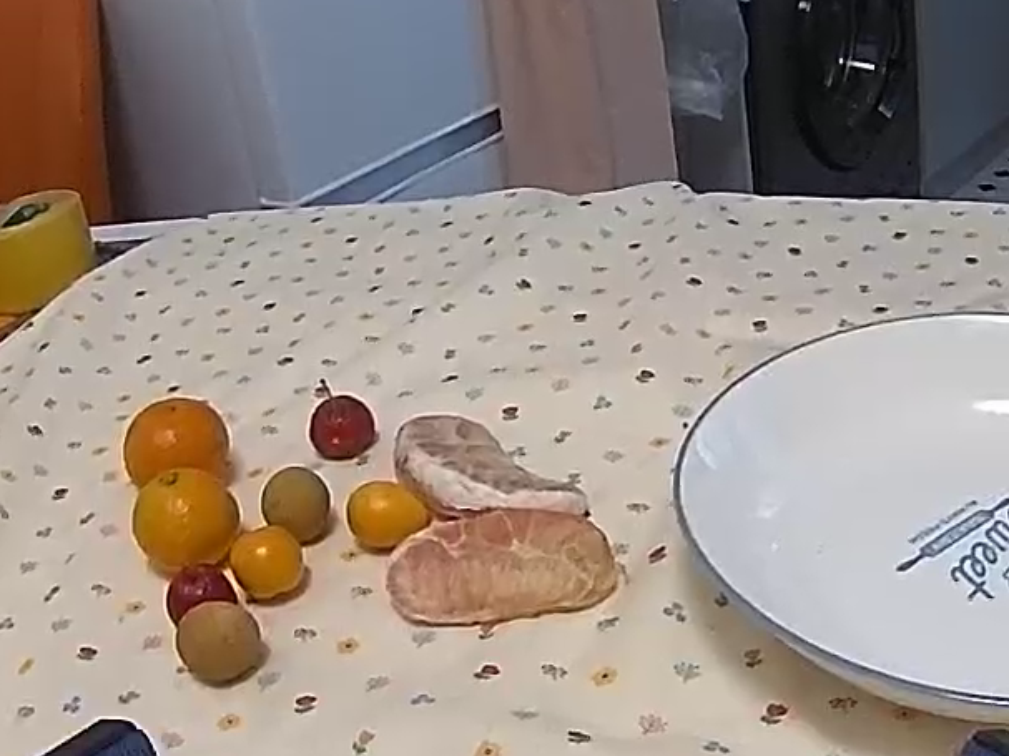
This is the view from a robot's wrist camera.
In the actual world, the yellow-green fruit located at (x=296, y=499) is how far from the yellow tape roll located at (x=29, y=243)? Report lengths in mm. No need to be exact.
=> roughly 351 millimeters
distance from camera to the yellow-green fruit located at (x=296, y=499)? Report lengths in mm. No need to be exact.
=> roughly 440 millimeters
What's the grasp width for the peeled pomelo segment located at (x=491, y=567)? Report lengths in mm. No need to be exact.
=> roughly 37 millimeters
